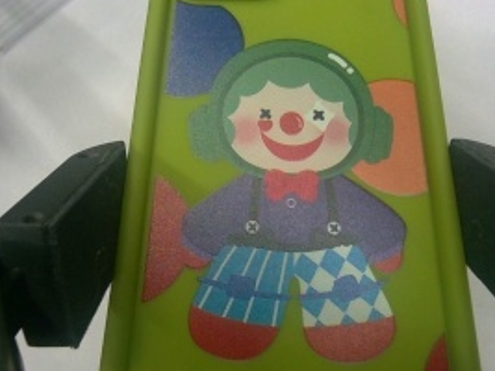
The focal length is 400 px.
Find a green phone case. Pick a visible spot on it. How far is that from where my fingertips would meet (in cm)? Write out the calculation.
Where the fingertips would meet: pixel (288, 195), depth ~ 11.2 cm
Green phone case: pixel (286, 182), depth ~ 8.6 cm
Forward = object depth - fingertip depth = 8.6 - 11.2 = -2.6 cm
Right of the fingertips ~ -0.3 cm
Down from the fingertips ~ -0.4 cm
Straight-line distance = sqrt(forward**2 + right**2 + down**2) = sqrt((-2.6)**2 + (-0.3)**2 + (-0.4)**2) = 2.6 cm
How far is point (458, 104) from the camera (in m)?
0.190
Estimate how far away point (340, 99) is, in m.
0.092
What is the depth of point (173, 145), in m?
0.090
